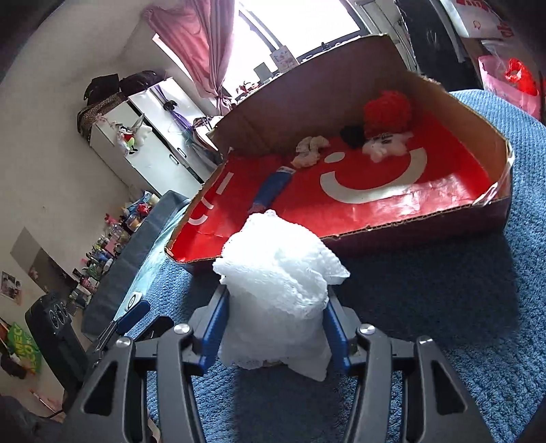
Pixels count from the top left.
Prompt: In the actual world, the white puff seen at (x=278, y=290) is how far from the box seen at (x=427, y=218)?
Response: 88 mm

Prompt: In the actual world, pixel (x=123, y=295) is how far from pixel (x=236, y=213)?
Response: 1283 mm

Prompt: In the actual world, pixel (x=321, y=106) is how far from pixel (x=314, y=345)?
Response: 329 mm

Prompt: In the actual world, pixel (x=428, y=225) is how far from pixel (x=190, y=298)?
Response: 276 mm

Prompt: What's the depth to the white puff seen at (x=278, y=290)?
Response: 95 mm

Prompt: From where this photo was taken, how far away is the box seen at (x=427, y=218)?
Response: 91 mm

